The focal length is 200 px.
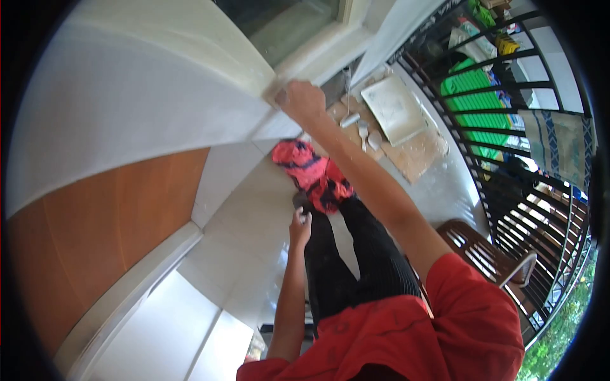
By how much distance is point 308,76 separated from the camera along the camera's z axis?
36.3cm

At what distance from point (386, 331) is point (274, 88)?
1.506 feet

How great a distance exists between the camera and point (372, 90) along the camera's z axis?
0.906m

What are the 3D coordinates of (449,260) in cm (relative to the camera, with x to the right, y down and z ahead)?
(18.3, 7.7, 19.1)

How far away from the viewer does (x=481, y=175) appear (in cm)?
103.0

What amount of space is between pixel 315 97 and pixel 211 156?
38.45 inches

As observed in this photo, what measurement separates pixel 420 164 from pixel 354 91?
0.584 m

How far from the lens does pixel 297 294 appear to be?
428mm

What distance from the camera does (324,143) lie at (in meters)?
0.310

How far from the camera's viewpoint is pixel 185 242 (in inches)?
44.92

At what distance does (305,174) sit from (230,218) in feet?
1.981

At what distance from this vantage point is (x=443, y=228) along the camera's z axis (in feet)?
3.813

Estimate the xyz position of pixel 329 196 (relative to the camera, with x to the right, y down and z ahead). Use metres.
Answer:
(0.132, -0.024, 1.095)

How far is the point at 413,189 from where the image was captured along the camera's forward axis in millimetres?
1115

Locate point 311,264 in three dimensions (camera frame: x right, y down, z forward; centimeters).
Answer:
(2.3, 24.9, 73.5)

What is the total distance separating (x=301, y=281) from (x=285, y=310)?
0.311 ft

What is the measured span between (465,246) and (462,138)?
686mm

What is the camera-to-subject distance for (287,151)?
1055 mm
